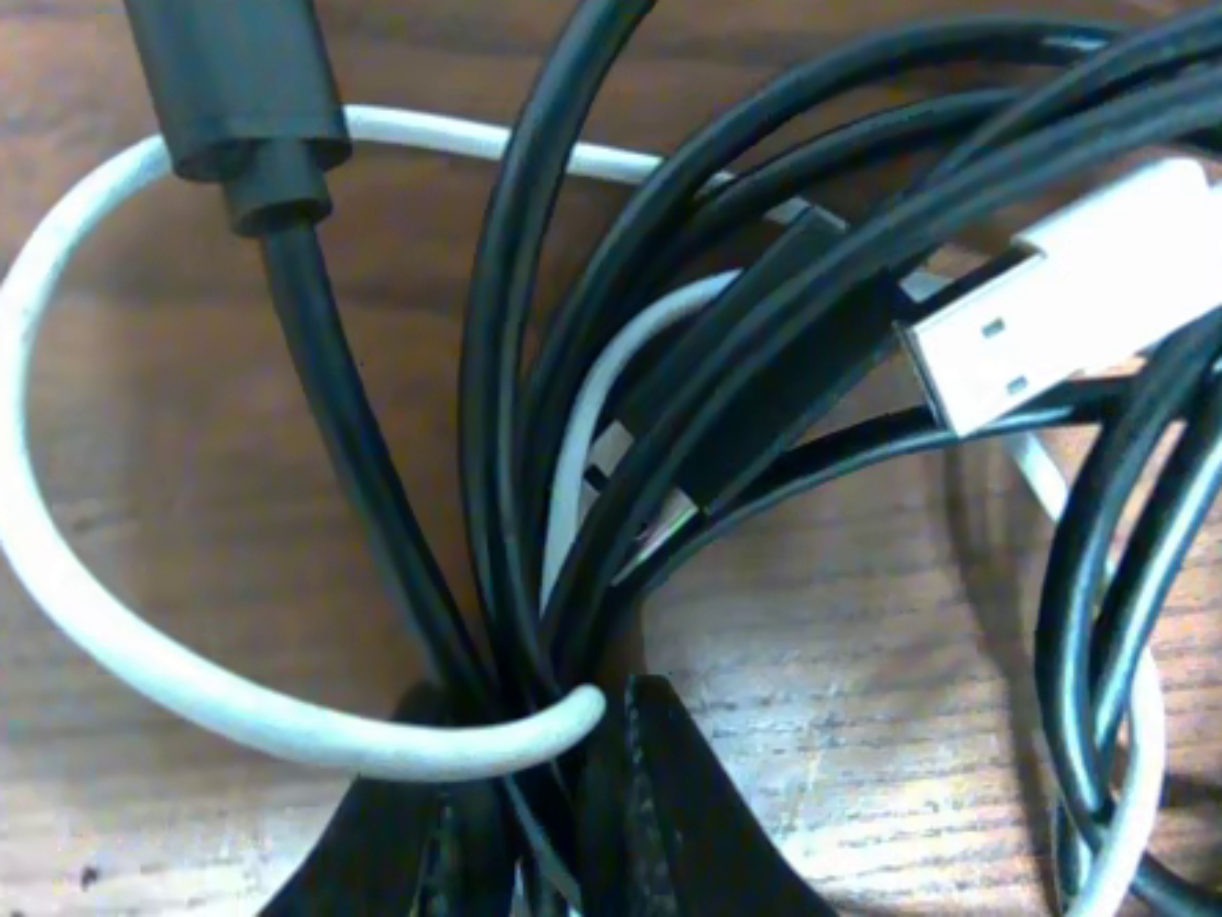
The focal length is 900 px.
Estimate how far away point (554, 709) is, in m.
0.078
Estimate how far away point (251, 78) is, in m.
0.065
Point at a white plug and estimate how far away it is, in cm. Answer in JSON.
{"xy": [1047, 312], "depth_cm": 7.0}
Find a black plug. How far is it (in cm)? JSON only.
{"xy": [229, 50], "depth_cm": 6.4}
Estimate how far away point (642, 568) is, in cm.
8.6
